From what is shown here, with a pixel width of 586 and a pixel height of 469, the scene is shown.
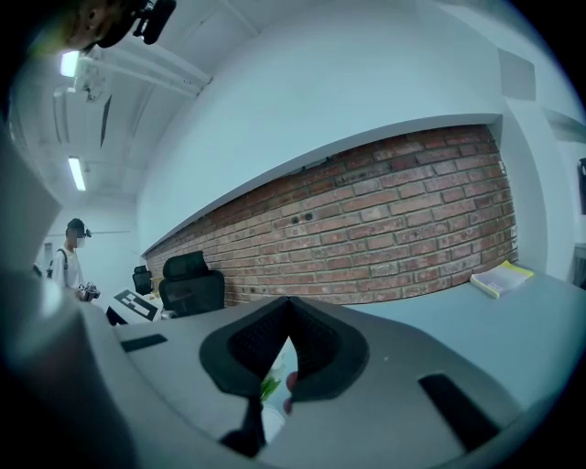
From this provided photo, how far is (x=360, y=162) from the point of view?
1.737 feet

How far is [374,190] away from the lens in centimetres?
51.3

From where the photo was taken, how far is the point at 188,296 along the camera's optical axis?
2.485 feet

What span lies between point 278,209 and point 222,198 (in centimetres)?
34.7

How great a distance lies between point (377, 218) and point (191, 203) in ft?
3.831

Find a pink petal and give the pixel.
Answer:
(291, 379)

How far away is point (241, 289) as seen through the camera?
0.881m

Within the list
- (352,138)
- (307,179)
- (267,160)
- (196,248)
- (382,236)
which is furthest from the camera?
(196,248)

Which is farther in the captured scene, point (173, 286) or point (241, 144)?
point (173, 286)

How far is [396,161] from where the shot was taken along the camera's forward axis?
0.461 m

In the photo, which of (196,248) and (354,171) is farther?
(196,248)

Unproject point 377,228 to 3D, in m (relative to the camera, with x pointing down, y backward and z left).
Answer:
(-0.007, -0.517, -0.356)

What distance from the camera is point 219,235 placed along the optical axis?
95.9 cm

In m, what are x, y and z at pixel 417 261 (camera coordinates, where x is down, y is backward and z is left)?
(0.129, -0.444, -0.514)

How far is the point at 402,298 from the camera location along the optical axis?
1.532 ft

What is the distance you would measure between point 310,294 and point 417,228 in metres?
0.567

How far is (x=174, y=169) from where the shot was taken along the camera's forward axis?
1089mm

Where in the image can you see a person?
(69, 267)

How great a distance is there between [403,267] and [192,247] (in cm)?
158.4
